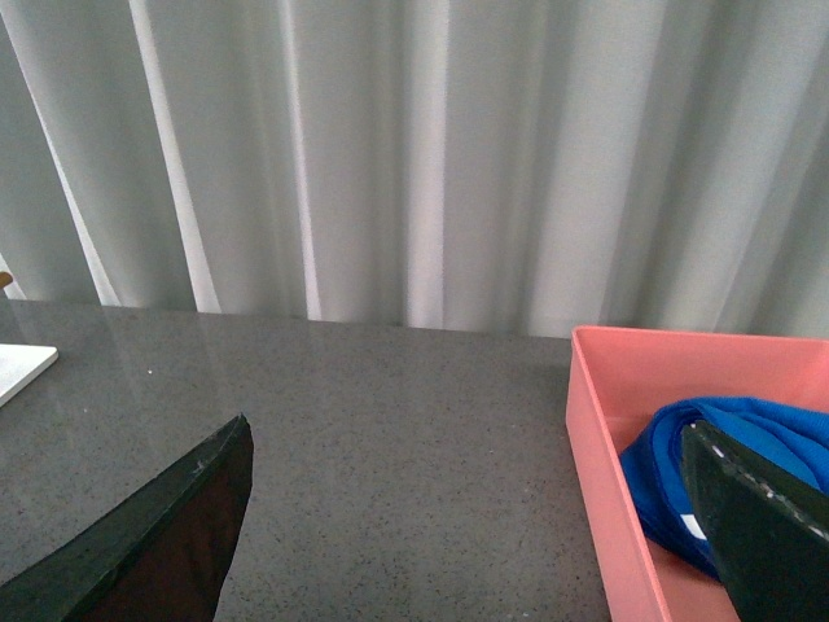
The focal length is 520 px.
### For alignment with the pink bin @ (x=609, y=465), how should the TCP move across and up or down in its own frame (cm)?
Shift 12.4cm to the right and 19.2cm down.

